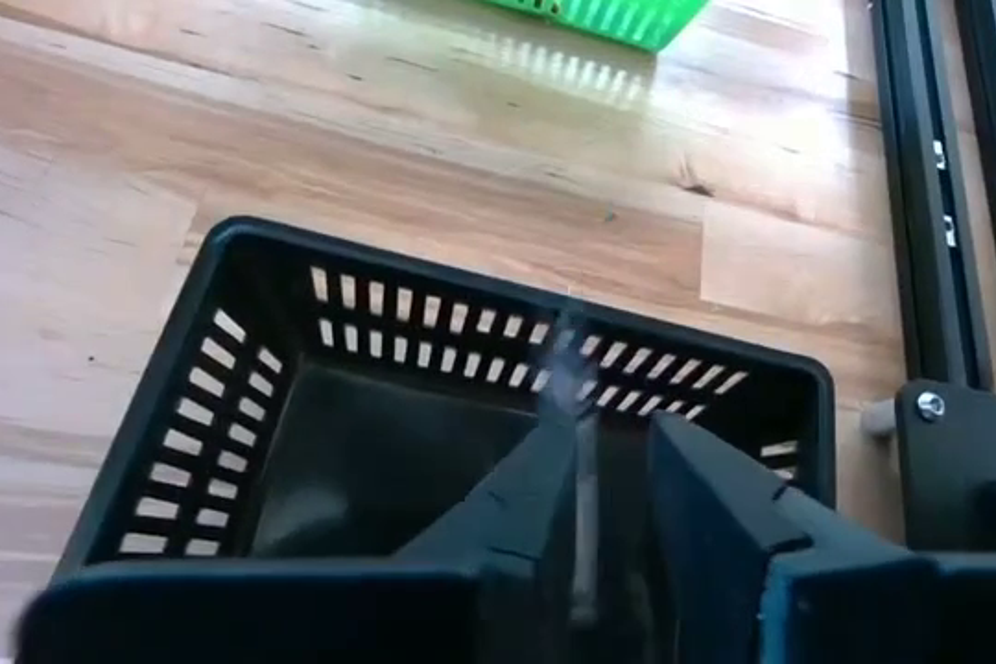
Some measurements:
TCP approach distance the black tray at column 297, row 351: 6.2 centimetres.
